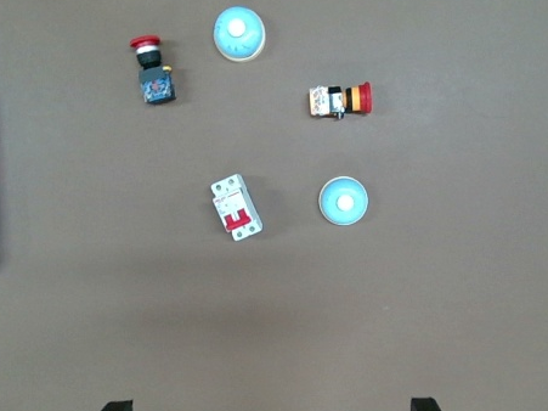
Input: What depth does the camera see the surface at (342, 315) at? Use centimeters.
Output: 64.1 cm.
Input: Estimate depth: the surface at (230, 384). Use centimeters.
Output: Close to 66.4 cm.
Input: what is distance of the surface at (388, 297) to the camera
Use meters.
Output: It's roughly 0.633 m from the lens.
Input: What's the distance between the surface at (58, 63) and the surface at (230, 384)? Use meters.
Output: Around 0.491 m, point to point.
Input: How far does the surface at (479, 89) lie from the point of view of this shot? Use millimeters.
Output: 599 mm from the camera.
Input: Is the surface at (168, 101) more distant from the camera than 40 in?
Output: No
